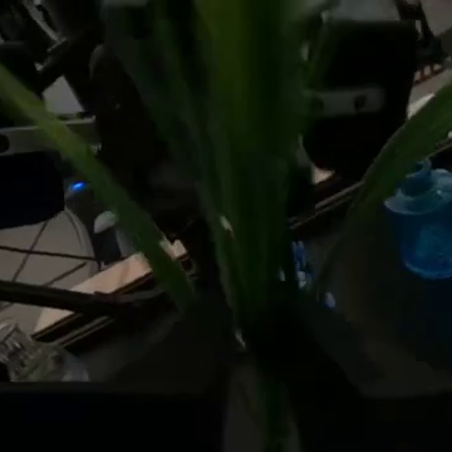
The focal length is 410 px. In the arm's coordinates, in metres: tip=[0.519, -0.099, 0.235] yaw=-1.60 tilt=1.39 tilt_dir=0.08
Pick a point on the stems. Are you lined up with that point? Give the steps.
Stems: pixel (246, 289)
Spot straight below the gripper: (257, 296)
Gap right in the picture ≈ 0.002 m
Gap up in the picture ≈ -0.010 m
Picture right, in the arm's axes = (cos(yaw), sin(yaw)) = (cos(-1.60), sin(-1.60)) = (-0.029, -1.000)
Picture up, in the arm's axes = (-sin(yaw), cos(yaw)) = (1.000, -0.029)
Move = gap right * picture right + gap up * picture up = 0.002 * (-0.029, -1.000) + (-0.010) * (1.000, -0.029) = (-0.010, -0.002) m
New position = tip + move = (0.519, -0.099) + (-0.010, -0.002) = (0.509, -0.101) m
Length of the move = sqrt((-0.010)^2 + (-0.002)^2) = 0.010 m
Lined up (within 0.02 m)? 0.010 < 0.02, so yes
